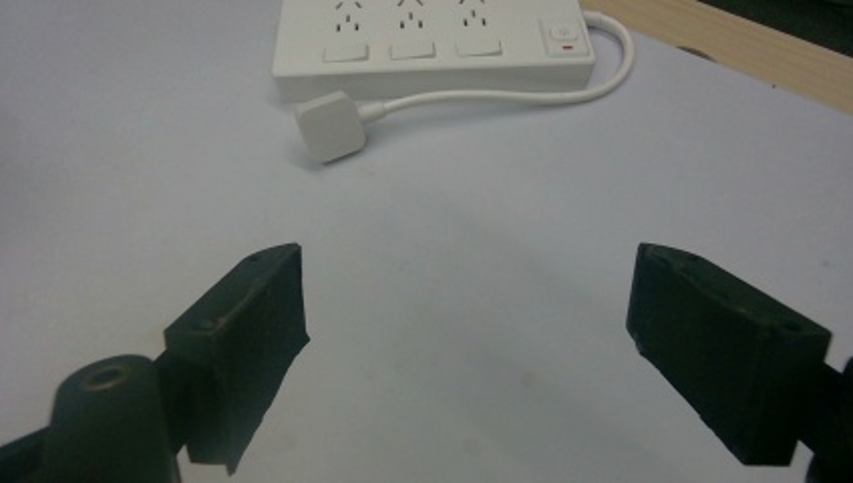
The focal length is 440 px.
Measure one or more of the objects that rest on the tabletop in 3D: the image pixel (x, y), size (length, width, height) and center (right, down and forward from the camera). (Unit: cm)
- white power plug: [330, 125]; [3.6, 2.3, 3.6]; [-5.7, -6.5, 26.7] cm

